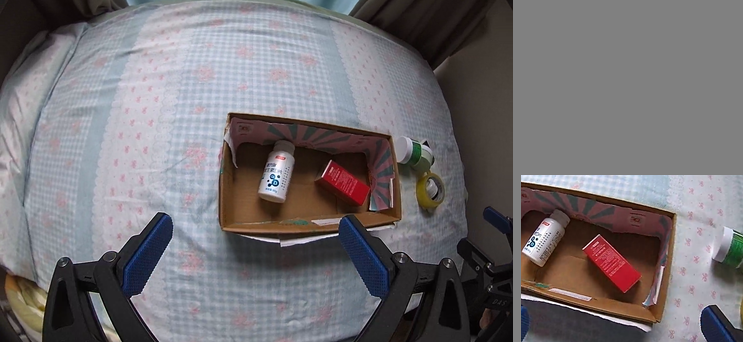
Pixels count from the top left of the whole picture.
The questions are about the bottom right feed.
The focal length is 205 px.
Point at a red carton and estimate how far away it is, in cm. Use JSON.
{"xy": [613, 262], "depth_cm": 31.9}
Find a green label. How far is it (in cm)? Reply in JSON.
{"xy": [734, 247], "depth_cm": 31.6}
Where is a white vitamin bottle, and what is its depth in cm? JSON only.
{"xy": [544, 240], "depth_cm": 33.0}
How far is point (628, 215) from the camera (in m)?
0.335
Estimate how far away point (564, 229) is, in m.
0.362
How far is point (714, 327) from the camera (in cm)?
9.6
